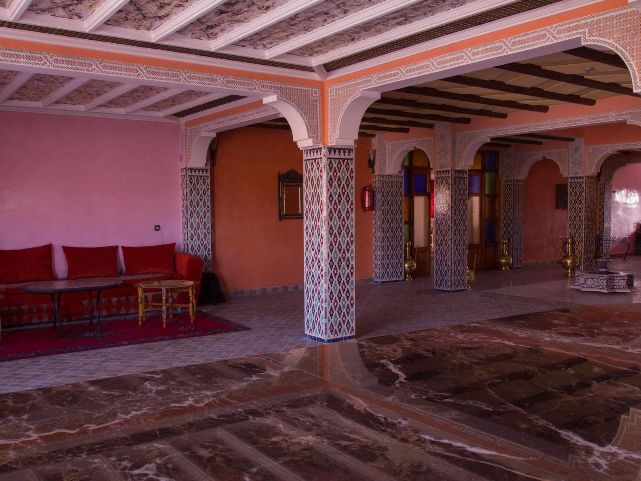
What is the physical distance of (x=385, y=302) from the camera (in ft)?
31.1

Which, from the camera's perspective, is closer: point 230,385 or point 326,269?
point 230,385

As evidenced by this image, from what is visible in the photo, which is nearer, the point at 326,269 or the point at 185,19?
the point at 185,19

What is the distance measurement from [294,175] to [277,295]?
2.31 m

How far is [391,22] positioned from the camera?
16.7ft

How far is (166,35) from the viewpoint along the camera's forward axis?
5251mm

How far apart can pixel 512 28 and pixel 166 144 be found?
6.59 m

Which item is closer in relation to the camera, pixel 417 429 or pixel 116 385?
pixel 417 429

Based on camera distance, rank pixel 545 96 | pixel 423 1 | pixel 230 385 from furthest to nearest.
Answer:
pixel 545 96 → pixel 423 1 → pixel 230 385

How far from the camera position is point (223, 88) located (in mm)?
6119

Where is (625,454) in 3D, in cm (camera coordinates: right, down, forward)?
(65, 45, 123)

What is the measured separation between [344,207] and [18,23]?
369 cm

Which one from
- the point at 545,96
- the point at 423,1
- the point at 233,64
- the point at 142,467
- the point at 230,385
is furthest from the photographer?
the point at 545,96

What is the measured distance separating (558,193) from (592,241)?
3.10 m

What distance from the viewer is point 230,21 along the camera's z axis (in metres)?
5.13

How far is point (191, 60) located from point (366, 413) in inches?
200

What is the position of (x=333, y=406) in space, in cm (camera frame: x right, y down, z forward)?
(3, 45, 159)

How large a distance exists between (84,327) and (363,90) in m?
4.75

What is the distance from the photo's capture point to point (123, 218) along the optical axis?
9470 millimetres

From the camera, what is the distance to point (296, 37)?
18.3ft

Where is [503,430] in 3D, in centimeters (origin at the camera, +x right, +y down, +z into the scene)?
(43, 45, 138)

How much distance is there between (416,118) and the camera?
32.9 ft

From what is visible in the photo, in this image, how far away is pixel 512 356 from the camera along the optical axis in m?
2.06
